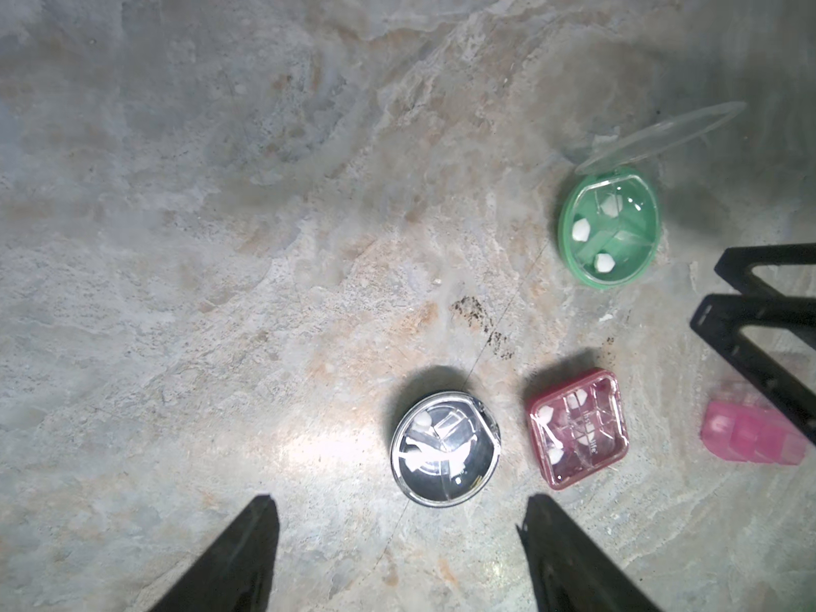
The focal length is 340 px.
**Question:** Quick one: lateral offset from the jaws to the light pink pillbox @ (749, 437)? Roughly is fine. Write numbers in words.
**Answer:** Two hundred seventy-seven millimetres right.

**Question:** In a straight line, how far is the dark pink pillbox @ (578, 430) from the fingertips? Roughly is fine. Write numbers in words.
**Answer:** One hundred ninety-seven millimetres.

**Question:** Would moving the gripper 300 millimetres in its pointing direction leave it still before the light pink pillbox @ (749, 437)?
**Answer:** No.

